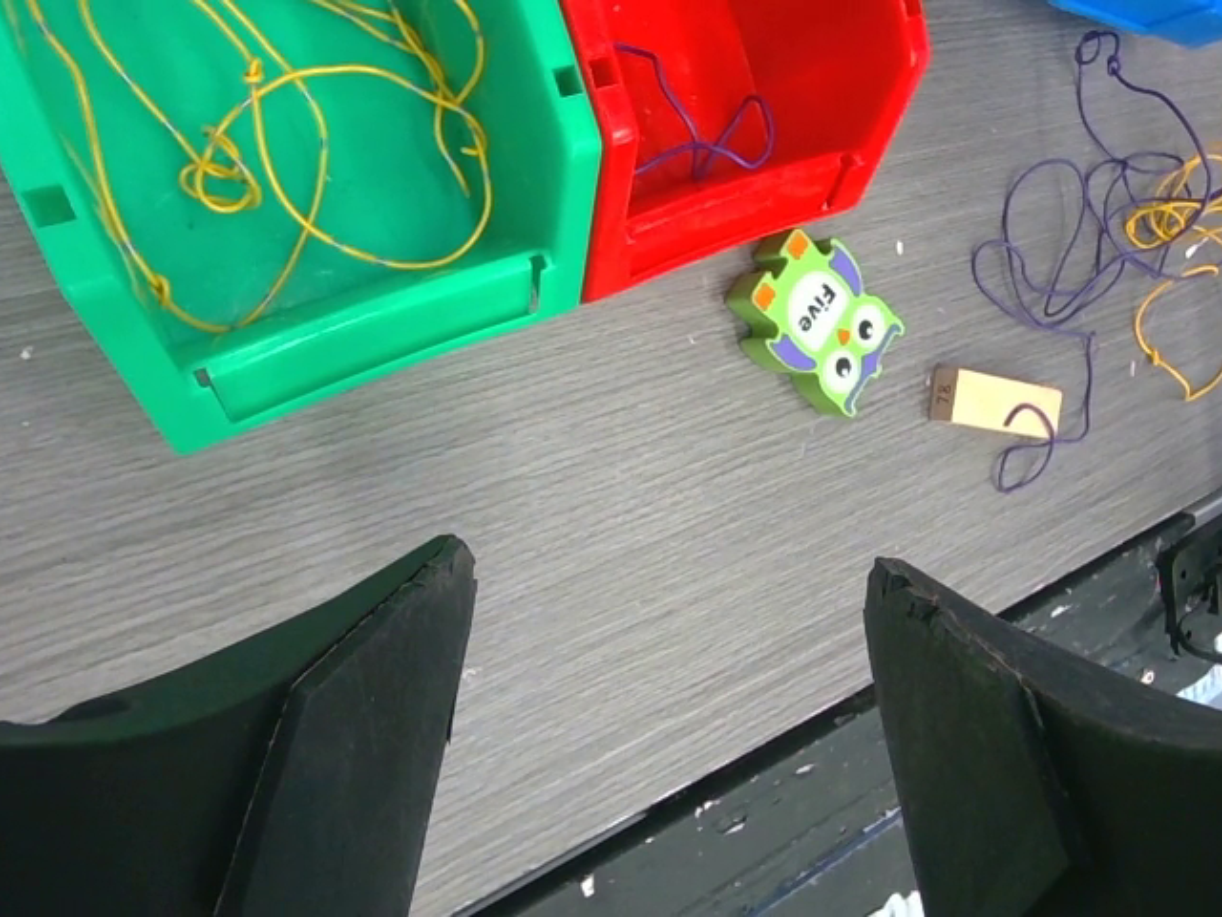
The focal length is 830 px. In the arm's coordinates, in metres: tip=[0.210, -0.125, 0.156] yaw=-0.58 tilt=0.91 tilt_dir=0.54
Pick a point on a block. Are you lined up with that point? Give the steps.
Block: pixel (976, 400)
Going straight down, the gripper lands at: (456, 484)
Gap right in the picture ≈ 0.234 m
Gap up in the picture ≈ 0.026 m
Picture right, in the arm's axes = (cos(yaw), sin(yaw)) = (cos(-0.58), sin(-0.58)) = (0.836, -0.548)
Picture up, in the arm's axes = (-sin(yaw), cos(yaw)) = (0.548, 0.836)
Move = gap right × picture right + gap up × picture up = 0.234 × (0.836, -0.548) + 0.026 × (0.548, 0.836) = (0.210, -0.106) m
Goal = tip + move = (0.210, -0.125) + (0.210, -0.106) = (0.420, -0.231) m
Distance to move = √(0.210² + (-0.106)²) = 0.235 m
Lined up (within 0.02 m)? 0.235 ≥ 0.02, so no
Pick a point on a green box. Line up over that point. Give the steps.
Green box: pixel (358, 319)
Going straight down, the gripper lands at: (456, 484)
Gap right in the picture ≈ -0.036 m
Gap up in the picture ≈ 0.049 m
Picture right, in the arm's axes = (cos(yaw), sin(yaw)) = (cos(-0.58), sin(-0.58)) = (0.836, -0.548)
Picture up, in the arm's axes = (-sin(yaw), cos(yaw)) = (0.548, 0.836)
Move = gap right × picture right + gap up × picture up = -0.036 × (0.836, -0.548) + 0.049 × (0.548, 0.836) = (-0.003, 0.061) m
Goal = tip + move = (0.210, -0.125) + (-0.003, 0.061) = (0.207, -0.064) m
Distance to move = √((-0.003)² + 0.061²) = 0.061 m
Lined up already (within 0.02 m)? 0.061 ≥ 0.02, so no
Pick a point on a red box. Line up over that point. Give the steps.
Red box: pixel (825, 56)
Going straight down, the gripper lands at: (456, 484)
Gap right in the picture ≈ 0.118 m
Gap up in the picture ≈ 0.146 m
Picture right, in the arm's axes = (cos(yaw), sin(yaw)) = (cos(-0.58), sin(-0.58)) = (0.836, -0.548)
Picture up, in the arm's axes = (-sin(yaw), cos(yaw)) = (0.548, 0.836)
Move = gap right × picture right + gap up × picture up = 0.118 × (0.836, -0.548) + 0.146 × (0.548, 0.836) = (0.179, 0.057) m
Goal = tip + move = (0.210, -0.125) + (0.179, 0.057) = (0.389, -0.068) m
Distance to move = √(0.179² + 0.057²) = 0.188 m
Lined up already (within 0.02 m)? 0.188 ≥ 0.02, so no
